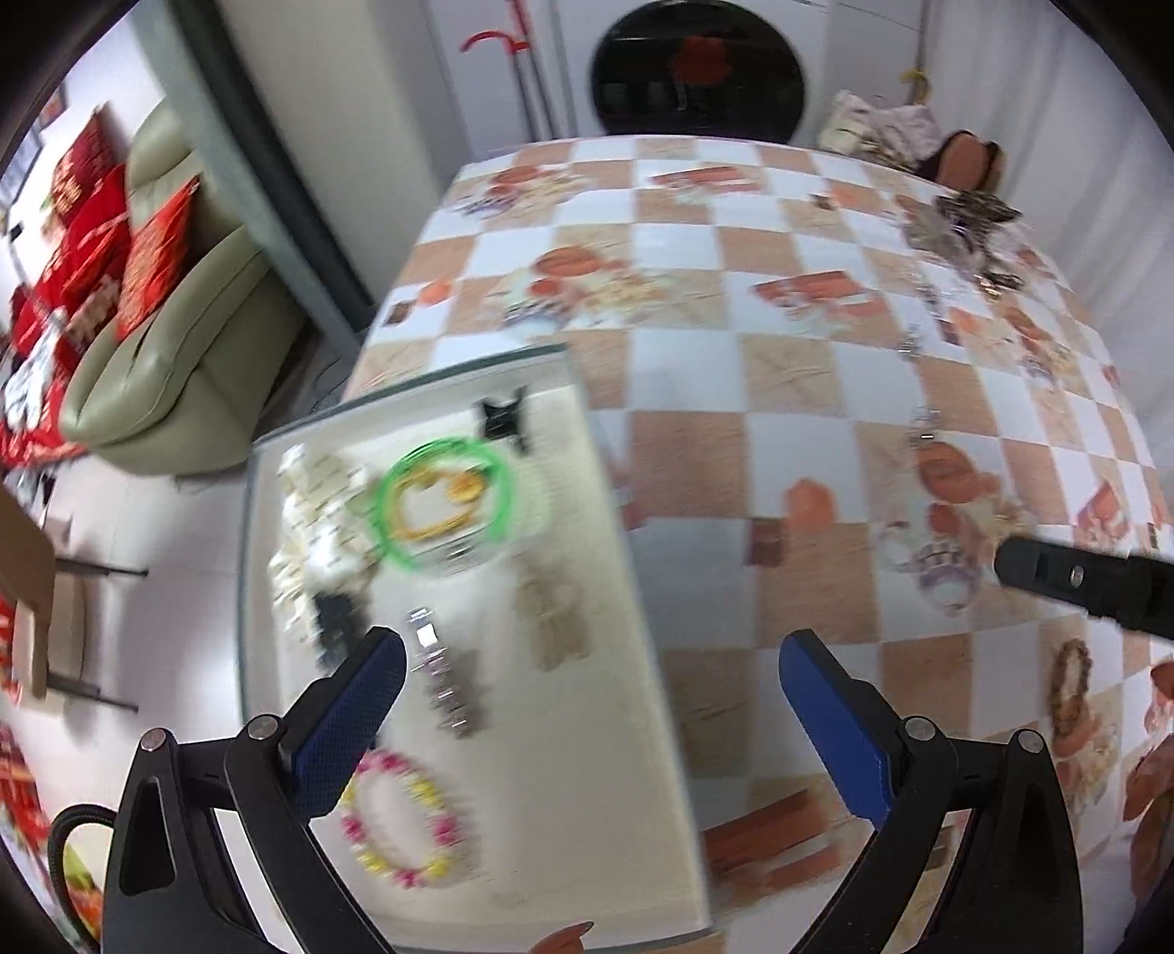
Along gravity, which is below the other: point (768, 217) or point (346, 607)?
point (768, 217)
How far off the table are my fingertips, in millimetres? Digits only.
77
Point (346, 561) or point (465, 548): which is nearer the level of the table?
point (465, 548)
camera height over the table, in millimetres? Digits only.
211
